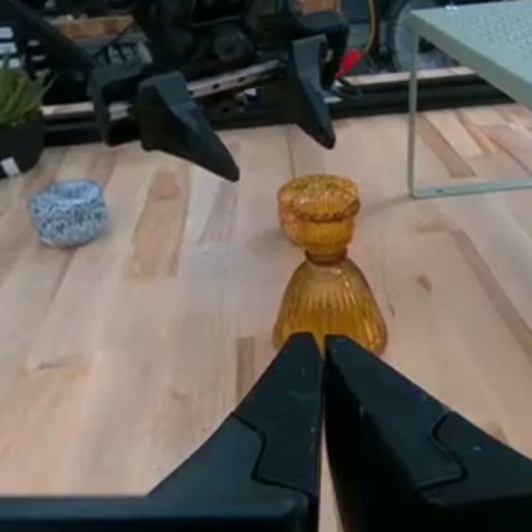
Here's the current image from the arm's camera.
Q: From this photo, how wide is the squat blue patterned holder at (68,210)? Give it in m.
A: The physical width of the squat blue patterned holder at (68,210) comes out to 0.061 metres.
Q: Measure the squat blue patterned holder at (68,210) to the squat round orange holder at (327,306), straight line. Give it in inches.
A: Going straight from the squat blue patterned holder at (68,210) to the squat round orange holder at (327,306) covers 10.0 inches.
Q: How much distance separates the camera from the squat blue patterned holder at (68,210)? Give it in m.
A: Measured from the camera, the squat blue patterned holder at (68,210) is 0.510 metres away.
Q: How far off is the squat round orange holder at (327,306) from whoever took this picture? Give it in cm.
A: From where the picture was taken, the squat round orange holder at (327,306) is about 36.9 centimetres away.
